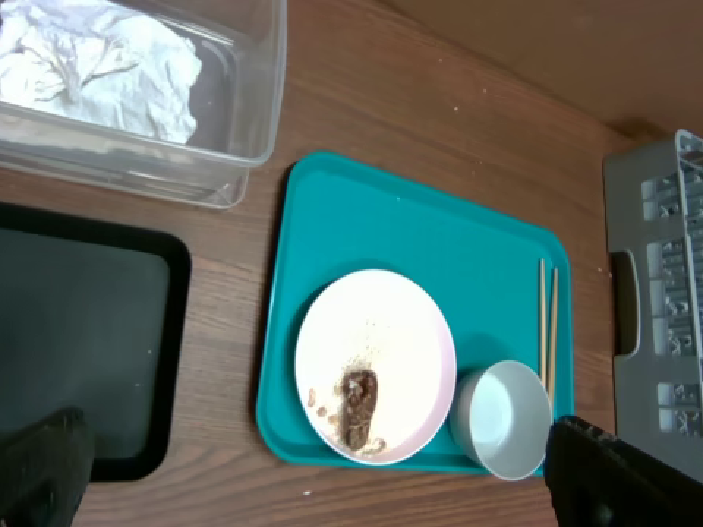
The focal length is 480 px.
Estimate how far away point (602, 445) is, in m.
0.078
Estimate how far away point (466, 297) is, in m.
0.559
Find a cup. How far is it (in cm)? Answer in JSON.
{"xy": [500, 415], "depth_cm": 53.5}
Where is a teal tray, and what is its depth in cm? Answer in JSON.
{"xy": [366, 220], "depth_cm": 51.7}
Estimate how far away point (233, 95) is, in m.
0.469
